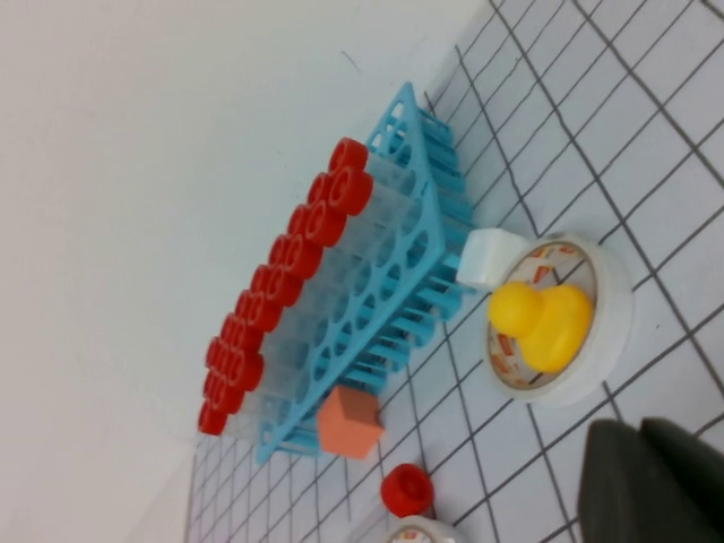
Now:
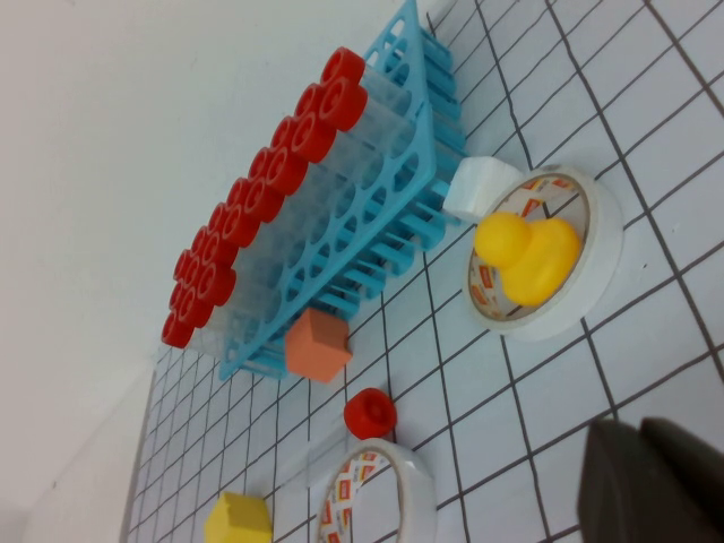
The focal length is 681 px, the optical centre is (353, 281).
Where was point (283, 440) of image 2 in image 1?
[324, 521]
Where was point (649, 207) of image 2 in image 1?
[655, 268]
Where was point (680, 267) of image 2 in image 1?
[691, 326]
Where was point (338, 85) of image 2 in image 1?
[345, 174]
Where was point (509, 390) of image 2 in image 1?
[541, 459]
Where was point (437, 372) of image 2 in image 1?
[468, 443]
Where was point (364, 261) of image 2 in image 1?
[387, 336]
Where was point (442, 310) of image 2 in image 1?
[467, 380]
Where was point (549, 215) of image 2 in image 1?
[559, 281]
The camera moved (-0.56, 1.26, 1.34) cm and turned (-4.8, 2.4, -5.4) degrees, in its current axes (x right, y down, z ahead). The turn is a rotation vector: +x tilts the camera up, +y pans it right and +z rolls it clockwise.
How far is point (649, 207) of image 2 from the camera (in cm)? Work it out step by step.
Same point in image 1: (655, 268)
Lens distortion: small
Corrected for the turn = (655, 268) rotated by (4.8, -2.4, 5.4) degrees = (625, 238)
Parallax in y = 238 - 207 = 31 px
Pixels from centre = 238 - 281 = -43 px
Depth = (focal length * move down - pixels from centre * move ahead) / parallax = (681 * 1.26 - (-43) * 1.34) / 31 = (858.06 - (-57.62)) / 31 = 915.68 / 31 = 29.5 cm
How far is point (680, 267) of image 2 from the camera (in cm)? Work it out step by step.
Same point in image 1: (691, 326)
Lens distortion: small
Corrected for the turn = (691, 326) rotated by (4.8, -2.4, 5.4) degrees = (652, 298)
Parallax in y = 298 - 267 = 31 px
Pixels from centre = 298 - 281 = 17 px
Depth = (focal length * move down - pixels from centre * move ahead) / parallax = (681 * 1.26 - 17 * 1.34) / 31 = (858.06 - 22.78) / 31 = 835.28 / 31 = 26.9 cm
